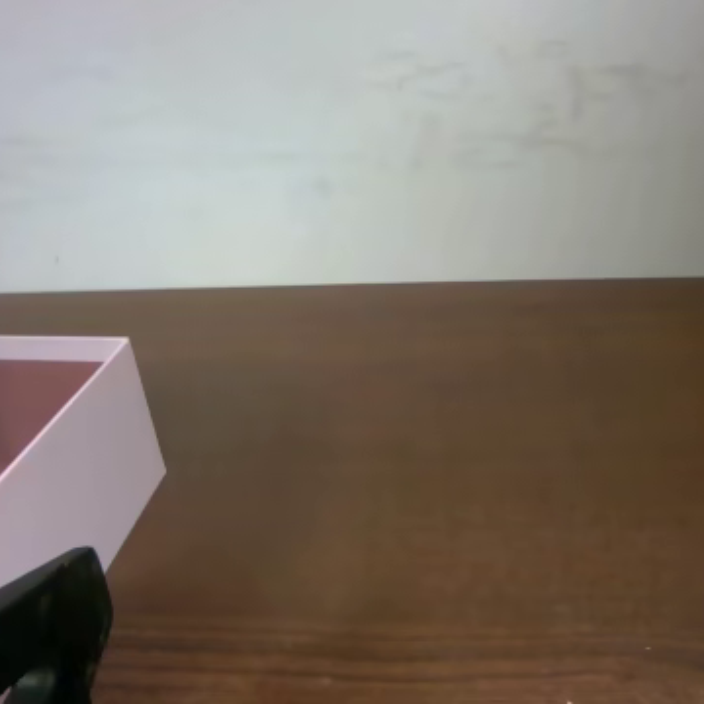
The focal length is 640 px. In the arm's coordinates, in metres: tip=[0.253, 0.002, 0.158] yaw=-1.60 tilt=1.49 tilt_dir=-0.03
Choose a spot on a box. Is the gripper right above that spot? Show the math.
Box: pixel (40, 394)
Where the gripper would land: below the picture
Offset right in the picture: about -0.216 m
Offset up in the picture: about 0.235 m
Picture right, in the arm's axes = (cos(yaw), sin(yaw)) = (cos(-1.60), sin(-1.60)) = (-0.029, -1.000)
Picture up, in the arm's axes = (-sin(yaw), cos(yaw)) = (1.000, -0.029)
Move = offset right * picture right + offset up * picture up = -0.216 * (-0.029, -1.000) + 0.235 * (1.000, -0.029) = (0.241, 0.209) m
Goal = tip + move = (0.253, 0.002) + (0.241, 0.209) = (0.494, 0.211) m
Distance to move = sqrt(0.241^2 + 0.209^2) = 0.319 m
Lined up (within 0.02 m)? 0.319 >= 0.02, so no
